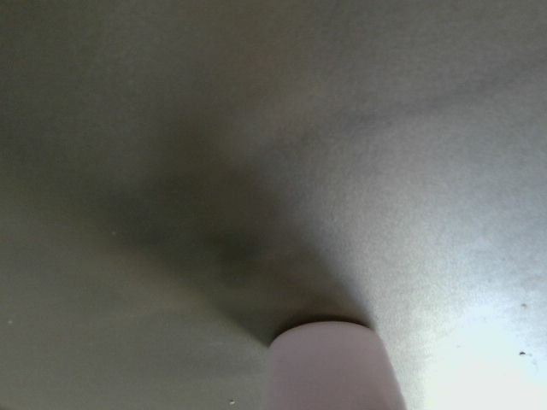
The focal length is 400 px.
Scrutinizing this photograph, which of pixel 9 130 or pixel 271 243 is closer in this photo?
pixel 9 130

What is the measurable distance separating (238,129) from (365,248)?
68 mm

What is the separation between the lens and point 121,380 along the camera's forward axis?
23.3 cm

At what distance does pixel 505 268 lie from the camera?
6.11 inches

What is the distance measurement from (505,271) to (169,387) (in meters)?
0.197

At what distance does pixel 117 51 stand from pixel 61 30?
1.2cm

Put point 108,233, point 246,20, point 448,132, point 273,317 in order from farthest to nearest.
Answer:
point 273,317 > point 108,233 > point 448,132 > point 246,20

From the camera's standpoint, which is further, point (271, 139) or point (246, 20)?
point (271, 139)

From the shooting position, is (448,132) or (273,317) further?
(273,317)

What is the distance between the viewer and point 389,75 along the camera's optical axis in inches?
3.77

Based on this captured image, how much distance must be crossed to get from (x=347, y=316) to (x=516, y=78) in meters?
0.120

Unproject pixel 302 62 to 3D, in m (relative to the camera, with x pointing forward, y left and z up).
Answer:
(0.093, -0.006, 0.033)

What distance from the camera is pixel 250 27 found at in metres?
0.087

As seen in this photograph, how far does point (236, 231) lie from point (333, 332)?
0.071 meters

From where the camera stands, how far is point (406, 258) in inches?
5.87

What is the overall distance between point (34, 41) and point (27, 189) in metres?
0.051

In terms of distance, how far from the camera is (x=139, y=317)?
17.9 cm

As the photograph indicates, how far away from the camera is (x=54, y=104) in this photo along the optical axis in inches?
3.95

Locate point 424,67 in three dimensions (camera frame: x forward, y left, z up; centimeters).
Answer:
(9.4, -3.6, 3.3)

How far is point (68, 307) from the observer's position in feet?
0.565

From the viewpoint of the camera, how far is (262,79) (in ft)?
0.315

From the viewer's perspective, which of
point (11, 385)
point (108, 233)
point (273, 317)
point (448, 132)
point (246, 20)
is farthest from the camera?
point (11, 385)

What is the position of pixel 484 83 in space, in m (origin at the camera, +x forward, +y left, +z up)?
(0.098, -0.052, 0.030)
